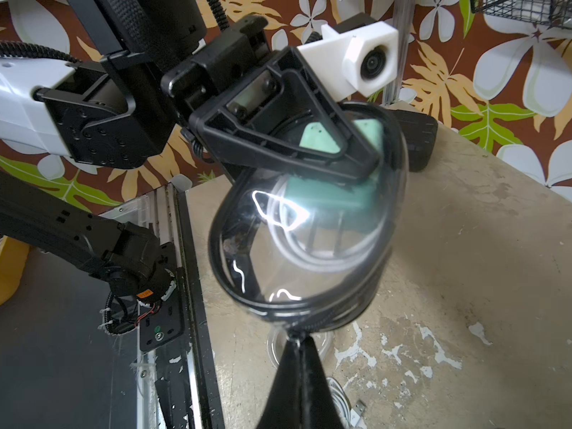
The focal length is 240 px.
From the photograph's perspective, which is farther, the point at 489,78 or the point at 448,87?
the point at 448,87

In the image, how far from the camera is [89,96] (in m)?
0.184

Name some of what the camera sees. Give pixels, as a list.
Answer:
- mint green plug (328, 200)
- pouch (308, 241)

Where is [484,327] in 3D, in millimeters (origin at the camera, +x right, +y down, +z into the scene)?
(295, 156, 342)

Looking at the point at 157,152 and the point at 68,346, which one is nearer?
the point at 157,152

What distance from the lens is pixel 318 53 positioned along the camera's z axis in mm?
154

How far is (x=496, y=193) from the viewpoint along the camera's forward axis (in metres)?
0.475

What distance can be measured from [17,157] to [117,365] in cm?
44.6

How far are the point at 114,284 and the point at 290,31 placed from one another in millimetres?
593

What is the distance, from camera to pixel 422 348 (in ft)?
1.124

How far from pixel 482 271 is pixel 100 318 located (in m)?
0.686

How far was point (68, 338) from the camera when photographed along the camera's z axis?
1.492ft

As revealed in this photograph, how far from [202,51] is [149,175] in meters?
0.611

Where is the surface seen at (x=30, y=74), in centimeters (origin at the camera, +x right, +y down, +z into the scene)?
(-18.1, -9.3, 18.0)

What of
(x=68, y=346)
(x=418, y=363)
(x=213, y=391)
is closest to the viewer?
(x=418, y=363)

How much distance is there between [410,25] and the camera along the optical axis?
62.9cm

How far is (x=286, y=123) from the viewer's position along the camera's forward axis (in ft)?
0.424

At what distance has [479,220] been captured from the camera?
446mm
